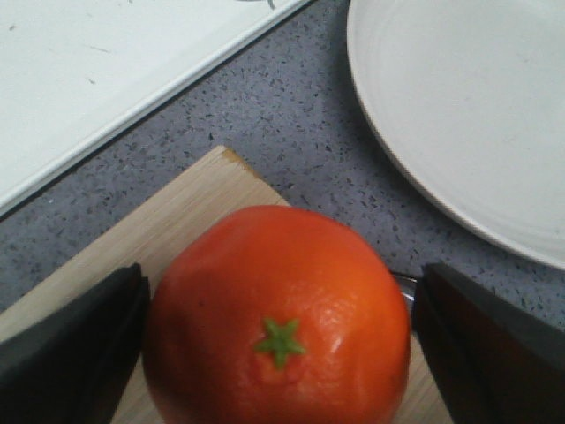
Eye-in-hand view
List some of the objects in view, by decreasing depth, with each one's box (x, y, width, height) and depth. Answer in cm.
white plate: [348, 0, 217, 269], 20.9 cm
white plate: [0, 0, 308, 216], 19.2 cm
wooden cutting board: [0, 147, 452, 277], 16.6 cm

